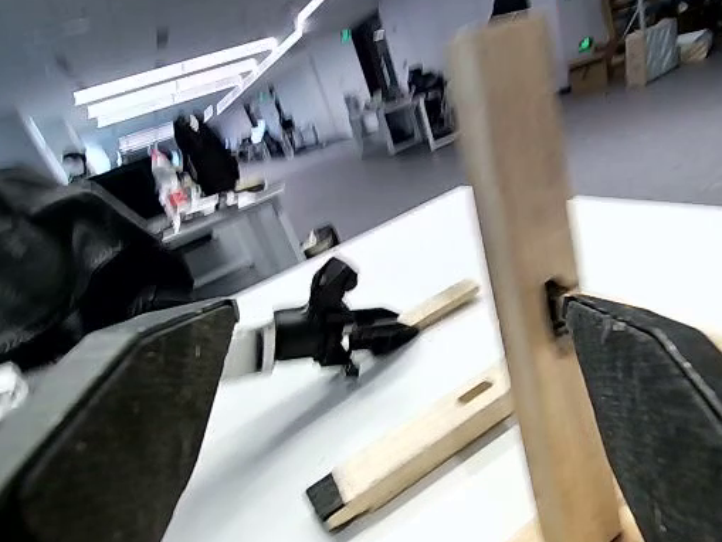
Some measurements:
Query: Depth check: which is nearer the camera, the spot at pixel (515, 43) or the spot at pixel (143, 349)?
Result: The spot at pixel (143, 349).
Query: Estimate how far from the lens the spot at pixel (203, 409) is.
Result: 3.3 inches.
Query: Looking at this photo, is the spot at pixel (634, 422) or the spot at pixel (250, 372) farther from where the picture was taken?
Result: The spot at pixel (250, 372).
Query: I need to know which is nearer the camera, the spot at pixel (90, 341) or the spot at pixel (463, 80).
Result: The spot at pixel (90, 341).
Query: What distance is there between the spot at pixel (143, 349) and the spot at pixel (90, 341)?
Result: 0.4 inches.
